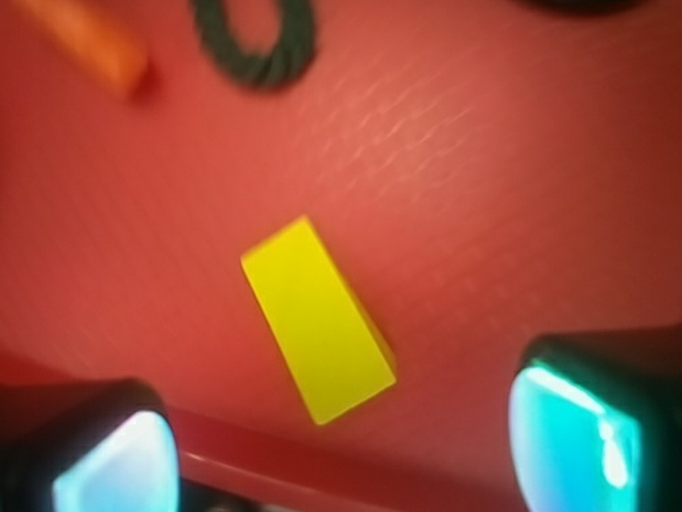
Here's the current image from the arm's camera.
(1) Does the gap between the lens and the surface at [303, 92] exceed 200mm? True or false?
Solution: false
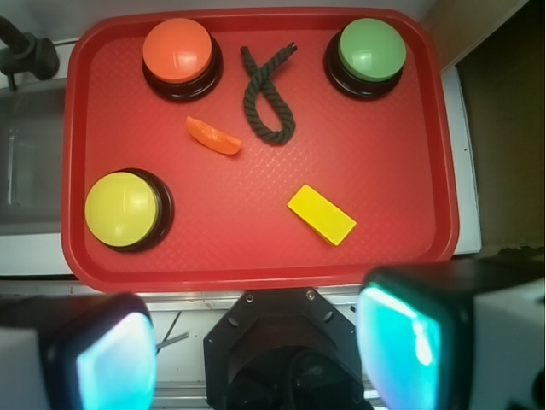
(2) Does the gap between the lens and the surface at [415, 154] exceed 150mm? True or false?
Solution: true
